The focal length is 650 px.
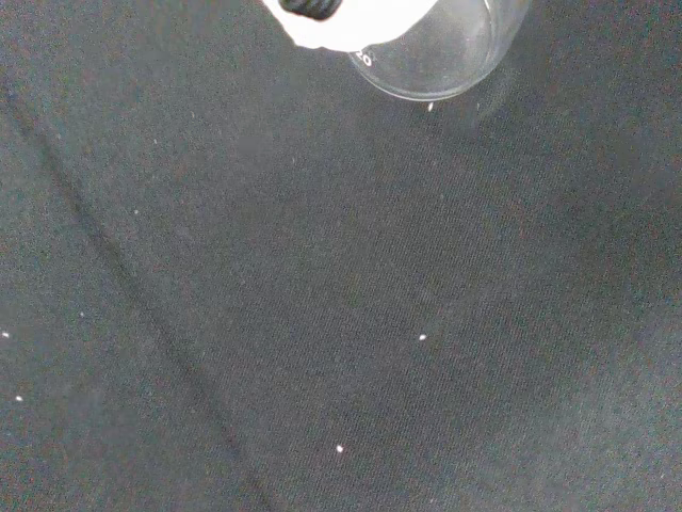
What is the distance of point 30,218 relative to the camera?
19.8 cm

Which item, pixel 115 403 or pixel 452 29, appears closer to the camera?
pixel 115 403

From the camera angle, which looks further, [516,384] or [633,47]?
[633,47]

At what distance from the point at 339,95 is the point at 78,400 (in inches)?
4.70

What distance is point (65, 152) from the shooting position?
203mm

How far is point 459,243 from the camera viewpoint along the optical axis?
19.5 centimetres

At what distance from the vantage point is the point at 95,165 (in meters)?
0.202

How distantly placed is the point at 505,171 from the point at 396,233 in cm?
3.9

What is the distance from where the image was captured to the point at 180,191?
20.0cm

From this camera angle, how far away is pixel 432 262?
19.4 cm

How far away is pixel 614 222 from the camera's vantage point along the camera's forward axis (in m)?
0.197

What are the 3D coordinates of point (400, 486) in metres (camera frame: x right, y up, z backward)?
(0.015, -0.063, -0.179)

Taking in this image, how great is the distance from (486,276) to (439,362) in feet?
0.095

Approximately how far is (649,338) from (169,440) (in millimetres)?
139

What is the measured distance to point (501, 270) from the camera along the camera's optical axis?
0.634 ft

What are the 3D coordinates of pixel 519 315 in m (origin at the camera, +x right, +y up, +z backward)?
(0.051, -0.017, -0.190)

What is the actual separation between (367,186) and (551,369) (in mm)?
76

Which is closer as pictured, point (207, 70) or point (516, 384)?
point (516, 384)

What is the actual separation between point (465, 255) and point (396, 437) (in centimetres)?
5.7

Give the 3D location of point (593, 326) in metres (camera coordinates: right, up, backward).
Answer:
(0.072, -0.020, -0.189)

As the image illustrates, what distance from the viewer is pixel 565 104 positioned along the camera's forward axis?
20.6 centimetres
